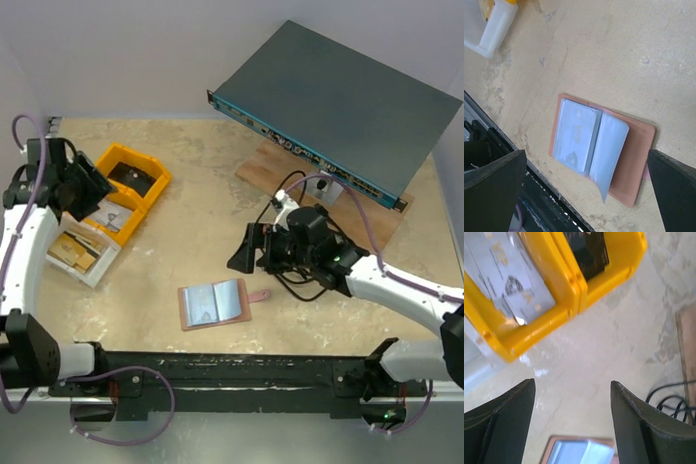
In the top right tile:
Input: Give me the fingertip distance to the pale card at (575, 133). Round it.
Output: 6 inches
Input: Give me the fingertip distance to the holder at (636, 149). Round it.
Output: 4 inches
